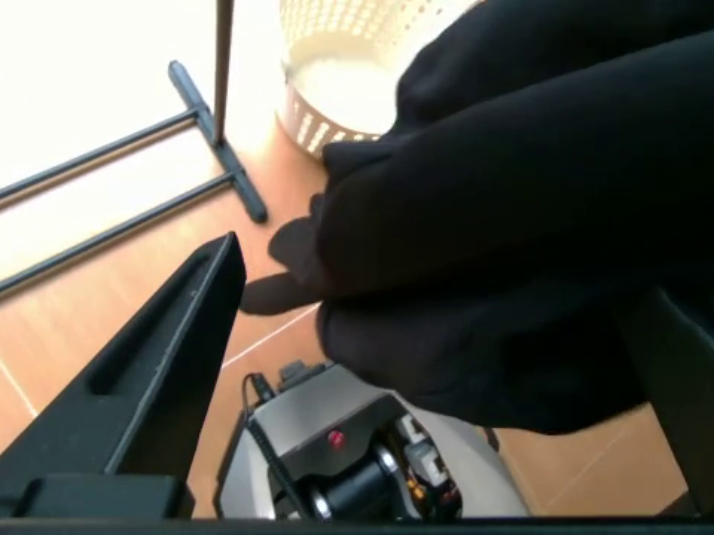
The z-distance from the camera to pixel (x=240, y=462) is 0.94 m.
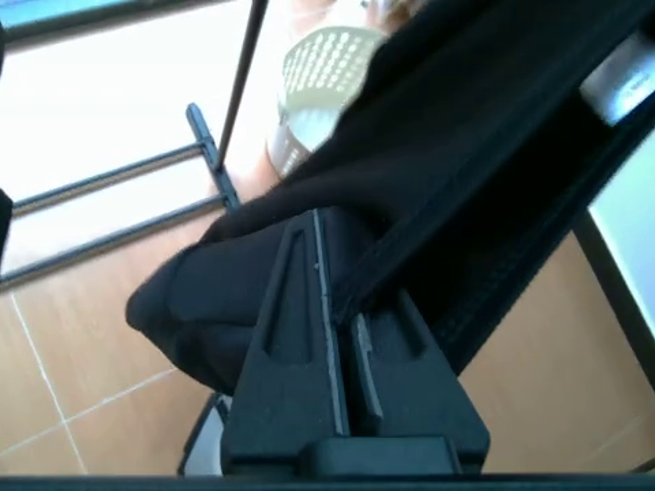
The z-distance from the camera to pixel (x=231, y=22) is 1.33 m.
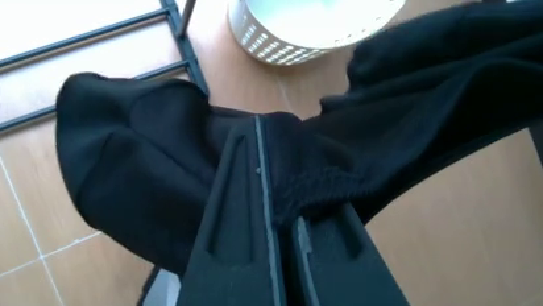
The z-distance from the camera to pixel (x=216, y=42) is 1.29 m.
